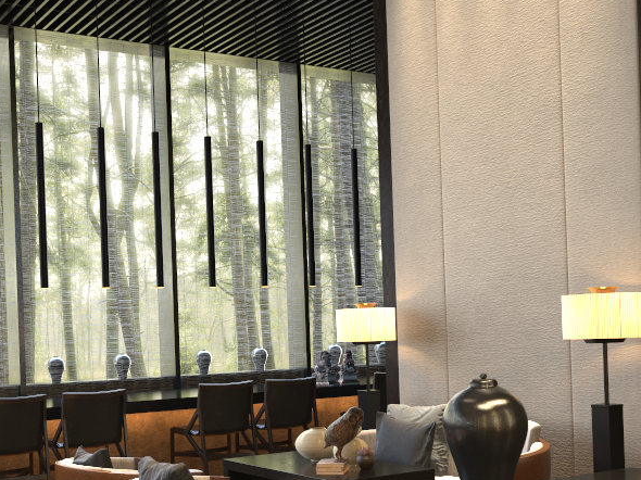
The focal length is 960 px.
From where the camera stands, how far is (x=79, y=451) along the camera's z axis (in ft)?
15.1

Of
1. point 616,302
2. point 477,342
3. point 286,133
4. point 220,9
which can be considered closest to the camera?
point 616,302

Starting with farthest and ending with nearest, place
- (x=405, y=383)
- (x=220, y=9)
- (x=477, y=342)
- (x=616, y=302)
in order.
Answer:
(x=220, y=9) > (x=405, y=383) > (x=477, y=342) > (x=616, y=302)

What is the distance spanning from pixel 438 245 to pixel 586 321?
164 centimetres

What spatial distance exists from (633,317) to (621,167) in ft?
2.76

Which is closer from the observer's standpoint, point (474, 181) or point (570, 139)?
point (570, 139)

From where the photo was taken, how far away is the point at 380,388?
7.90 metres

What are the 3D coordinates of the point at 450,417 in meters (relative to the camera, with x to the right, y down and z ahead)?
(0.47, 0.65, 3.51)

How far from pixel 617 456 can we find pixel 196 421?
4.04 metres

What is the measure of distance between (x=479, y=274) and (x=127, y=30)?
458 cm

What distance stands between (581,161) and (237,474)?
2.43 meters

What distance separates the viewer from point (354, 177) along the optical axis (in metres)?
8.94

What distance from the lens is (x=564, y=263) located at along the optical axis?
5.20 m

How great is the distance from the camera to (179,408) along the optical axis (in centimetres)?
732

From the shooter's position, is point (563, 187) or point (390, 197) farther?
point (390, 197)

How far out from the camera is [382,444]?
5.40 metres

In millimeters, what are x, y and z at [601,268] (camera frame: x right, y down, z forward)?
(1425, 152, 5002)

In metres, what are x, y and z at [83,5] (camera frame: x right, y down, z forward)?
(-1.96, -1.93, 8.04)

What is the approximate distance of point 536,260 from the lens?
5.37m

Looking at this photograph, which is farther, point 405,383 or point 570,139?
point 405,383

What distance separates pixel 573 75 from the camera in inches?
205

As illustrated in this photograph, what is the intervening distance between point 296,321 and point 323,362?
5.91 ft

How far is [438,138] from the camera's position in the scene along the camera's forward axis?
6067 millimetres
